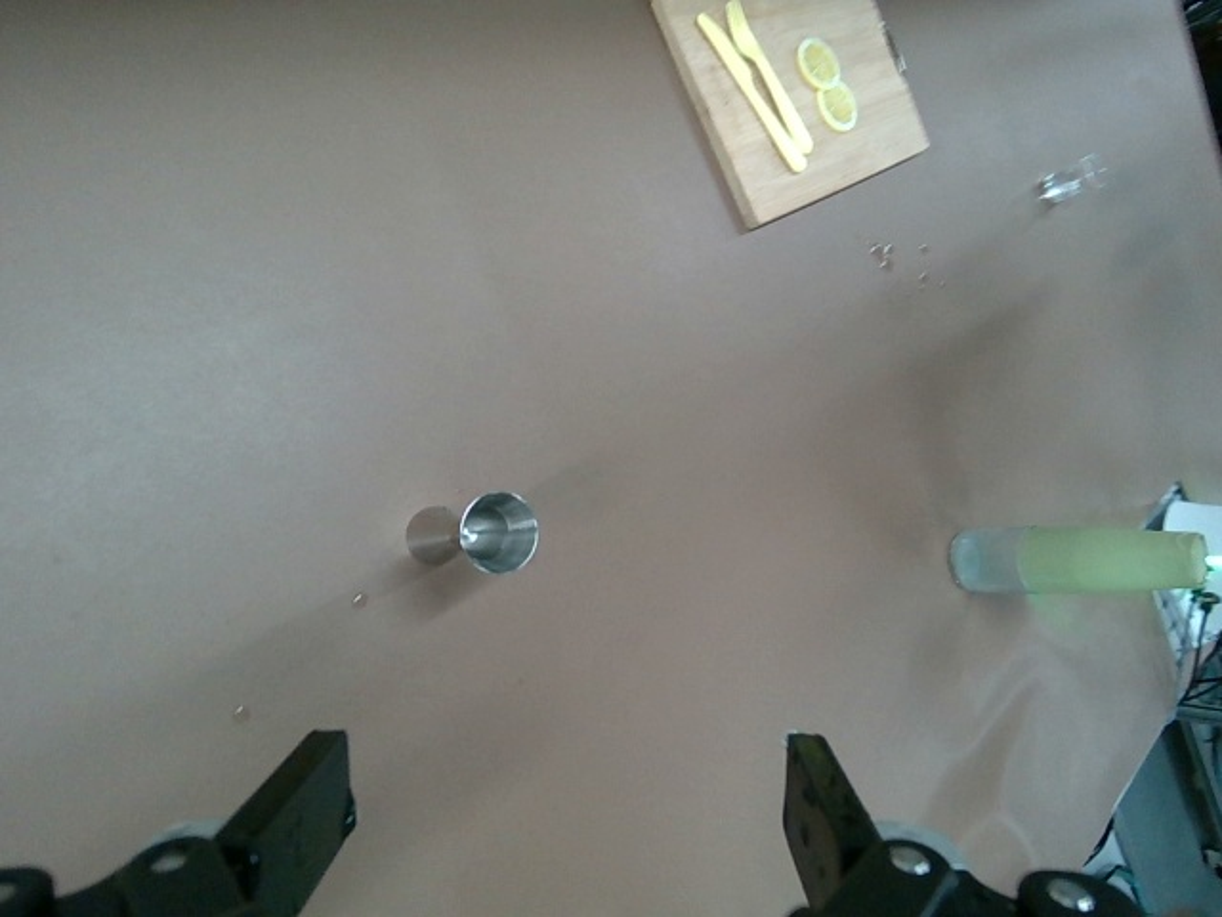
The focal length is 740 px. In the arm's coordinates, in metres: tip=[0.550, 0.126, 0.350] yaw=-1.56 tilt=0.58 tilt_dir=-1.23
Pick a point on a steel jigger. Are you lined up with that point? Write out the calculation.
Steel jigger: pixel (487, 533)
Going straight down, the gripper lands at: (308, 612)
Gap right in the picture: about 0.082 m
Gap up in the picture: about 0.048 m
Picture right, in the arm's axes = (cos(yaw), sin(yaw)) = (cos(-1.56), sin(-1.56)) = (0.011, -1.000)
Picture up, in the arm's axes = (-sin(yaw), cos(yaw)) = (1.000, 0.011)
Move = gap right * picture right + gap up * picture up = 0.082 * (0.011, -1.000) + 0.048 * (1.000, 0.011) = (0.049, -0.081) m
New position = tip + move = (0.550, 0.126) + (0.049, -0.081) = (0.599, 0.045) m
Length of the move = sqrt(0.049^2 + (-0.081)^2) = 0.095 m
Lined up (within 0.02 m)? 0.095 >= 0.02, so no
